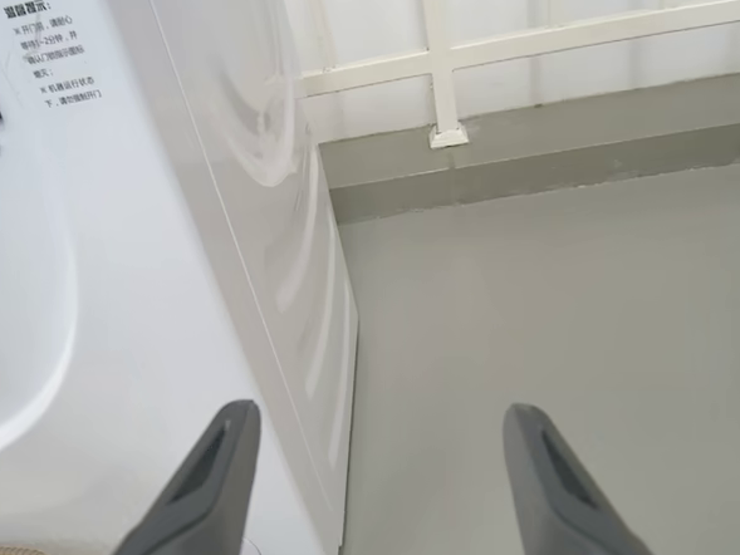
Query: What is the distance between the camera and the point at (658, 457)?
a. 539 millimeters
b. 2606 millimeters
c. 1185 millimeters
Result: a
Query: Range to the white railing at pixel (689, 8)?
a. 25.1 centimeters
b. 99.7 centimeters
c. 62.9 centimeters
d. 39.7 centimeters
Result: b
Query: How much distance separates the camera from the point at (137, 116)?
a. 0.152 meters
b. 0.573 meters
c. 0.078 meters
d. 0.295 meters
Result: d
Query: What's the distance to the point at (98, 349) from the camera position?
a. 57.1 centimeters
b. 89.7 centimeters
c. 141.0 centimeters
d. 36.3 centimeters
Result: d
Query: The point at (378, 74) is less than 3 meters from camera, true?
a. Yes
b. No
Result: a
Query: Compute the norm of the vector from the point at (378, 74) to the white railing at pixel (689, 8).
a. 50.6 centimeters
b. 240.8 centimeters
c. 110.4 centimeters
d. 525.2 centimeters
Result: a
